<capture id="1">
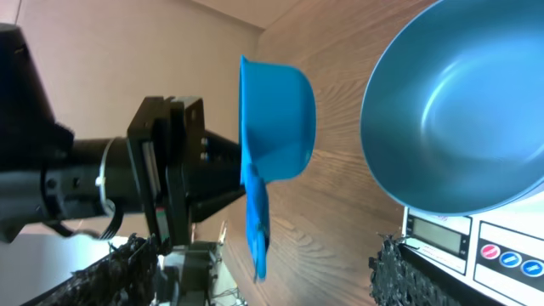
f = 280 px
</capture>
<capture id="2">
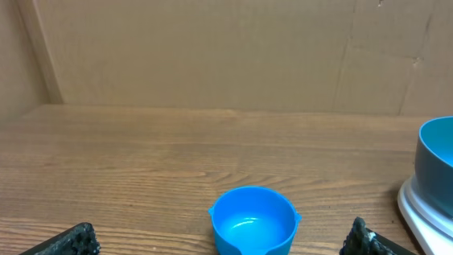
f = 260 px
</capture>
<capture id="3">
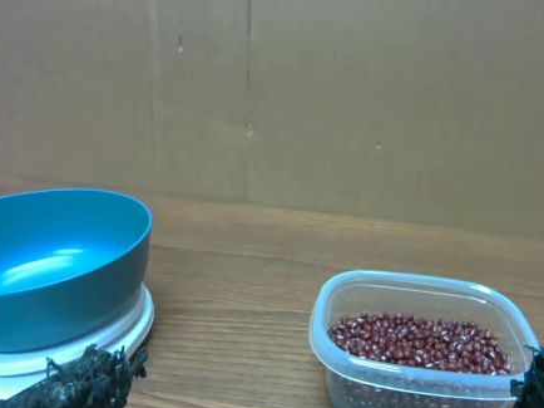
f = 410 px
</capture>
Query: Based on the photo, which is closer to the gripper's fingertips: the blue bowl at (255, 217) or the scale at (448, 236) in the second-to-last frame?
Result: The blue bowl.
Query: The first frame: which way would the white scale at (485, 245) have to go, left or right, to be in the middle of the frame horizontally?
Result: Left.
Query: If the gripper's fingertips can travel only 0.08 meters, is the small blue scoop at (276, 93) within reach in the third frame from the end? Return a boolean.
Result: False
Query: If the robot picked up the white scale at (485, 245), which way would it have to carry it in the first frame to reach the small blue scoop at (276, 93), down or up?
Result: Up.
